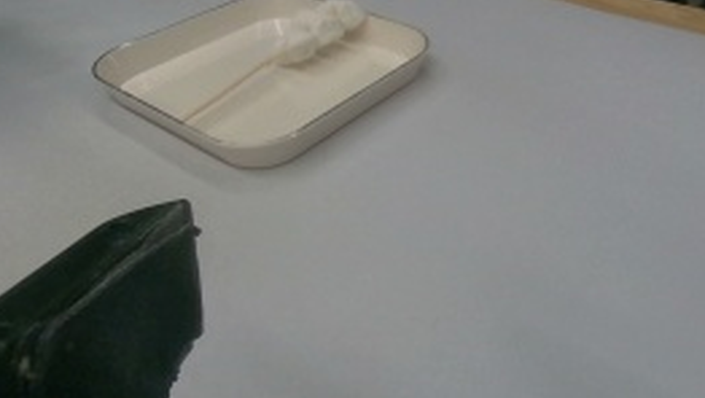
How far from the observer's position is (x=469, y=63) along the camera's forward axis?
353 millimetres

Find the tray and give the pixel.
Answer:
(143, 92)

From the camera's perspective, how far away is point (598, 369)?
18.5 centimetres

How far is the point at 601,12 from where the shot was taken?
398 mm

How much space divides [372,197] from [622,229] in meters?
0.108

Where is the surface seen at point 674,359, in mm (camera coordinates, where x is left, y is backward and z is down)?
(-107, -184, 54)

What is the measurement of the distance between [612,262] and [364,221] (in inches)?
4.02

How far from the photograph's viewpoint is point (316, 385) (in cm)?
19.3

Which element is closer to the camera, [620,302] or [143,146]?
[620,302]

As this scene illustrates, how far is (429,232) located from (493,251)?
2.8cm

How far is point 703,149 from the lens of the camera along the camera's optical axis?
0.268 m

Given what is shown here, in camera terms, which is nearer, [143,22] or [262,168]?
[262,168]

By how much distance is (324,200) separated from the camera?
26.4cm

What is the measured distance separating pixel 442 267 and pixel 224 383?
0.289ft

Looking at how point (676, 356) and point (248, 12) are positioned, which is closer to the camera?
point (676, 356)

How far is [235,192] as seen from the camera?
275 millimetres

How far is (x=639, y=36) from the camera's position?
36.5 cm

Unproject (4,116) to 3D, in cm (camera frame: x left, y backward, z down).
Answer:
(18.8, -34.2, -4.5)
